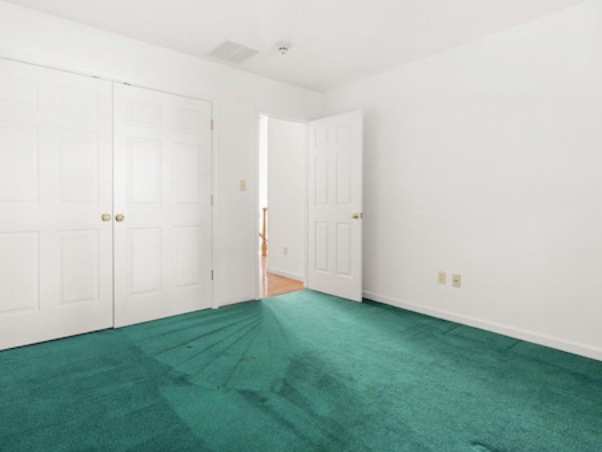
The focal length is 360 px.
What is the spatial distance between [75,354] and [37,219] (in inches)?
41.1

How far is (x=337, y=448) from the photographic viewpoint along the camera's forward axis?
1.64 m

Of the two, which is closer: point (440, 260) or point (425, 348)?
point (425, 348)

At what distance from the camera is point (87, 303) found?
2.84 m

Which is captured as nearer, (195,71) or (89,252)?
(89,252)

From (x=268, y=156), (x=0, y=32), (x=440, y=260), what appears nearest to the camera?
(x=0, y=32)

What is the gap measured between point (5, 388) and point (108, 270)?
43.9 inches

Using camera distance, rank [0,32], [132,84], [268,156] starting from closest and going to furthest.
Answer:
1. [0,32]
2. [132,84]
3. [268,156]

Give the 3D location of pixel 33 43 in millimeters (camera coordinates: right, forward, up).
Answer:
(-2030, 2475, 1386)

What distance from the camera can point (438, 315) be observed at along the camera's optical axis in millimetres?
3594

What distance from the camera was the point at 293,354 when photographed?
8.61 feet

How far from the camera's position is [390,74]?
3851mm

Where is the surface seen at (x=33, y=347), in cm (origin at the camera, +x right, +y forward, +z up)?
(-199, 254, -90)

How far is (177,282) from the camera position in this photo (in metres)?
3.41

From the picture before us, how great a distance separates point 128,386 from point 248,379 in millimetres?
709

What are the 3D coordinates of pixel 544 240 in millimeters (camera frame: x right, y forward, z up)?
(1883, 2947, -104)

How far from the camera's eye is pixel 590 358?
2.76 metres

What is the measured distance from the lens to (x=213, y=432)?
1.70 m

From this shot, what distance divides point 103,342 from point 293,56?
9.97ft

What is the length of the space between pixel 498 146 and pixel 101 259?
3.51 meters

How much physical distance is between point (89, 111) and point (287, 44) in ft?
5.88

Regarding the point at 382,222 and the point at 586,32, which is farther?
the point at 382,222

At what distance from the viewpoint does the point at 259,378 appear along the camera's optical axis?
224cm
